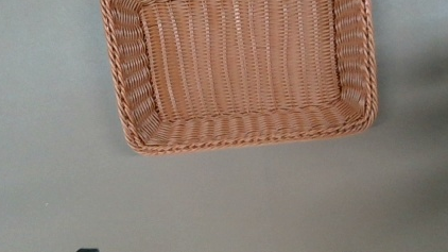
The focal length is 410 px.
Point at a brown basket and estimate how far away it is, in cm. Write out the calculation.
Location: (247, 50)
Opposite edges: (111, 66), (372, 36)
Size in the image = √((372 - 111)² + (66 - 36)²) = 263 px
Real size ≈ 34.4 cm
Distance from the camera = focal length · real size / size in the image = 410 · 34.4 / 263 = 53.6 cm
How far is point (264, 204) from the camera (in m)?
0.641
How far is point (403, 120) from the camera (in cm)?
61.5
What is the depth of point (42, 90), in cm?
61.4
